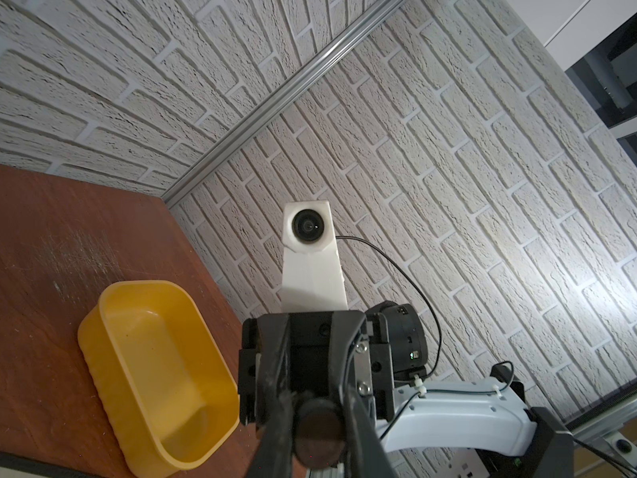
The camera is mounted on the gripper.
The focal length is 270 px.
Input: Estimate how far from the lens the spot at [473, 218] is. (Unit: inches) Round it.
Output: It's about 25 inches away.
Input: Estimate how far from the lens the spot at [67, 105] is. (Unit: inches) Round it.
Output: It's about 16 inches away.
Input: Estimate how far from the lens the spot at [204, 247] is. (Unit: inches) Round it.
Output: It's about 30 inches away.
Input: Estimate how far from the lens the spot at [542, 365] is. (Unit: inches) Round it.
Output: It's about 25 inches away.
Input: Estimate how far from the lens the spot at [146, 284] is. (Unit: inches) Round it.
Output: It's about 16 inches away.
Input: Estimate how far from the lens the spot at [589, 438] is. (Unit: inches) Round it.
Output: It's about 23 inches away.
